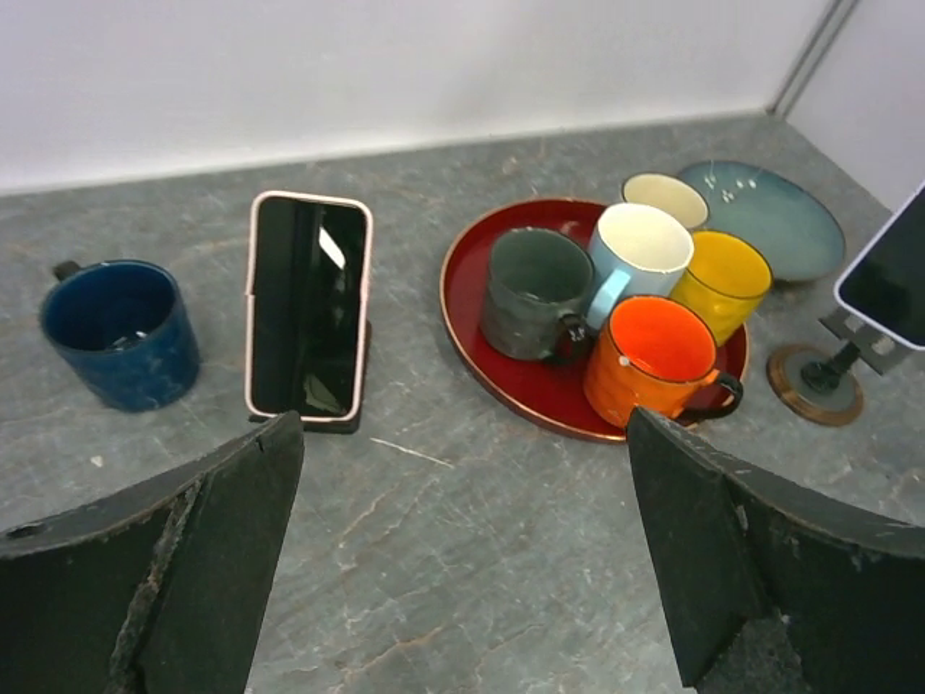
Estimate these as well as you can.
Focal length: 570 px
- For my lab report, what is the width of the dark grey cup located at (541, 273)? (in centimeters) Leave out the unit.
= 8.0
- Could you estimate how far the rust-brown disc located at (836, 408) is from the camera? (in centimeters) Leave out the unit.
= 52.7
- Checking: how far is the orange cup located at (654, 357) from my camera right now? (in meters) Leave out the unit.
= 0.482
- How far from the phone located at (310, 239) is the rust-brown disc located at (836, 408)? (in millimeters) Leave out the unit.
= 492
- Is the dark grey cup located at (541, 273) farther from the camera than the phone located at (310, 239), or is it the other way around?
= dark grey cup
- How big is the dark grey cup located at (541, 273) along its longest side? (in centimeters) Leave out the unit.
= 11.4
